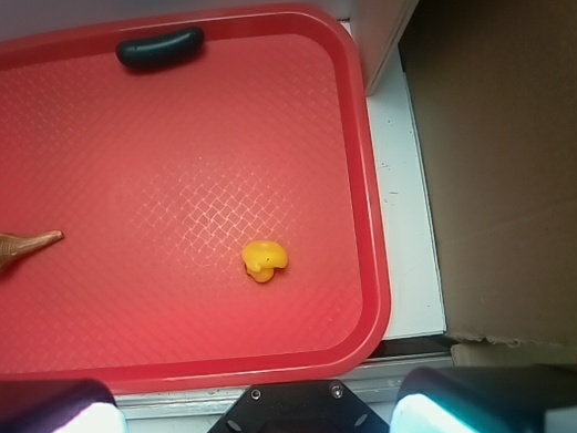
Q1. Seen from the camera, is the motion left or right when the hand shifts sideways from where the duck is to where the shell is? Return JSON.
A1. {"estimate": "left"}

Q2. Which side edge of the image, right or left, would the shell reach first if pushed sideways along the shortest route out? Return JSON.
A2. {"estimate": "left"}

